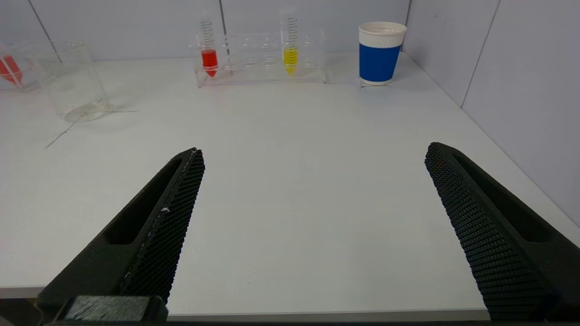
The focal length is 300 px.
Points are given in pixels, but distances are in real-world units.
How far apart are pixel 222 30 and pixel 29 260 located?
0.554 m

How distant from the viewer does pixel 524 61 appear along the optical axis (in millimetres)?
324

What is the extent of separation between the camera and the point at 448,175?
0.351 feet

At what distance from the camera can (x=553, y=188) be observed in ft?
0.961

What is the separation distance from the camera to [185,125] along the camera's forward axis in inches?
17.07

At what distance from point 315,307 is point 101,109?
449mm

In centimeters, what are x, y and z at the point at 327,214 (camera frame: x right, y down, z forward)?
(3.4, 4.7, 28.8)

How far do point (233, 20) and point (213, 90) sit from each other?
20.8cm

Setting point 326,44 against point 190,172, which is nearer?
point 190,172

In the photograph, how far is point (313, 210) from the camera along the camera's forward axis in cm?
29.3

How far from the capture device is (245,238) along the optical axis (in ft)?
0.880

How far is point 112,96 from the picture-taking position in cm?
52.5

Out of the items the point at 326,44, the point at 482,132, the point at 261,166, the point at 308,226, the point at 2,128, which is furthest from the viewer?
the point at 326,44

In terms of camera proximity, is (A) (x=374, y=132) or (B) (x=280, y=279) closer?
(B) (x=280, y=279)

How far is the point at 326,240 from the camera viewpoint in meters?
0.264

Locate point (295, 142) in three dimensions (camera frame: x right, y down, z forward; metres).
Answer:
(0.004, -0.032, 0.390)

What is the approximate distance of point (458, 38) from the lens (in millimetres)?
450

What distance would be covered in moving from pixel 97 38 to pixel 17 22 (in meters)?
0.159

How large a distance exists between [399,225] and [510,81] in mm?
233

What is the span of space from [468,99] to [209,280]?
1.395 feet

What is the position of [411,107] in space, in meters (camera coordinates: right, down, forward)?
(0.186, -0.093, 0.457)

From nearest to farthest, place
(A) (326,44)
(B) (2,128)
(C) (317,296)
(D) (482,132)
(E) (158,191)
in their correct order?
(E) (158,191)
(C) (317,296)
(D) (482,132)
(B) (2,128)
(A) (326,44)

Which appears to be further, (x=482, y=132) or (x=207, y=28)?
(x=207, y=28)
